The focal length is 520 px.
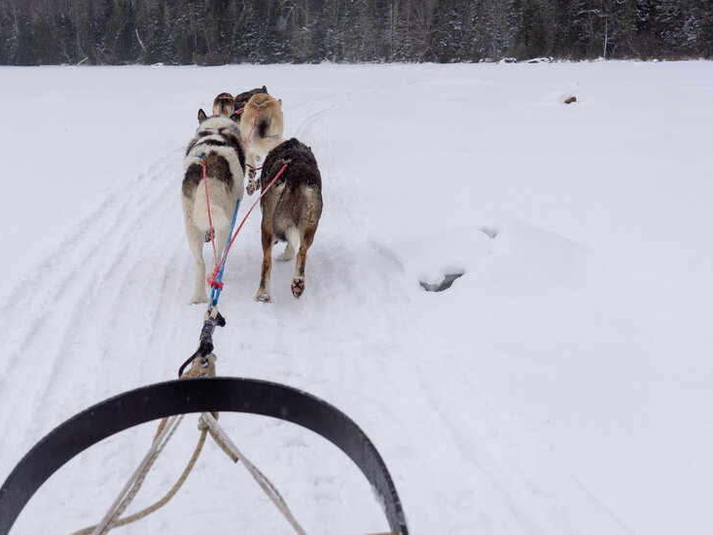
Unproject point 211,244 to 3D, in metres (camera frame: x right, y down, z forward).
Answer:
(-1.52, -0.24, 5.33)

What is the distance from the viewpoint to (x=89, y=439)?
4.84 feet

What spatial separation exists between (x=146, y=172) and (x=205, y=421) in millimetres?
6669

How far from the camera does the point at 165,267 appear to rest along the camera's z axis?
443cm

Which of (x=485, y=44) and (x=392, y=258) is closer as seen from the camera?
(x=392, y=258)

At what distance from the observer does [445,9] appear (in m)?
51.4

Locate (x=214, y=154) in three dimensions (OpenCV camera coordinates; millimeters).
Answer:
(-1141, -908, 4095)

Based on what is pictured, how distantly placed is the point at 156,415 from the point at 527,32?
5282 centimetres

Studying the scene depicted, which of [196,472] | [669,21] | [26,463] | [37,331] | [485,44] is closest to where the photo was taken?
[26,463]

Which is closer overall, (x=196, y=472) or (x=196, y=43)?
(x=196, y=472)

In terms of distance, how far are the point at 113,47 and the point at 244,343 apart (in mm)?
65656

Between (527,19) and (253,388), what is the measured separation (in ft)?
174

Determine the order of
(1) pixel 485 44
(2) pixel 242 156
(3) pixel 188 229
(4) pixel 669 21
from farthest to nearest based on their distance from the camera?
(1) pixel 485 44
(4) pixel 669 21
(2) pixel 242 156
(3) pixel 188 229

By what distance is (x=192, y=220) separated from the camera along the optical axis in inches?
153

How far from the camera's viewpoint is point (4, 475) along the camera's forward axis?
207 centimetres

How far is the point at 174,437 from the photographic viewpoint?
244 centimetres

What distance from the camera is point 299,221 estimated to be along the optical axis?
4.19 metres

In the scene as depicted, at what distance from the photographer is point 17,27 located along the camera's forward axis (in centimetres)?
5869

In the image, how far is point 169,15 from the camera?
55.3 meters

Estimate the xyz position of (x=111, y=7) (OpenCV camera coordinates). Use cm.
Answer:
(-2930, -3112, 5986)

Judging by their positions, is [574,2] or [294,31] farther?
[294,31]

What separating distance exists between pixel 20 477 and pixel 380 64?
49857mm

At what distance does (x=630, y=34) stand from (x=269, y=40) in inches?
1301
